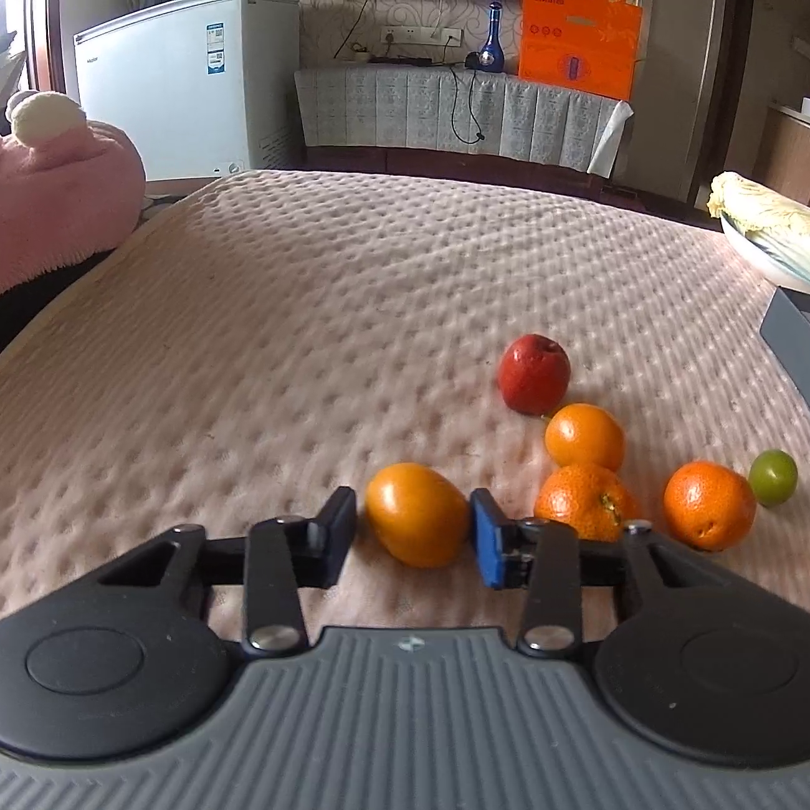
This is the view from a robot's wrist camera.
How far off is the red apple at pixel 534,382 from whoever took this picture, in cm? 19.9 cm.
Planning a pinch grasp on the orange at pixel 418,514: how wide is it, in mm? Around 37 mm across.
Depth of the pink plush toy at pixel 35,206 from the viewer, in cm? Close to 22.3 cm.
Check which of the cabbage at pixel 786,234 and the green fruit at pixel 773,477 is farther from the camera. The cabbage sits farther back.
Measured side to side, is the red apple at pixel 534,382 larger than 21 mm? yes
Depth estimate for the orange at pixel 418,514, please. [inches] Roughly 5.3 in from the viewpoint.
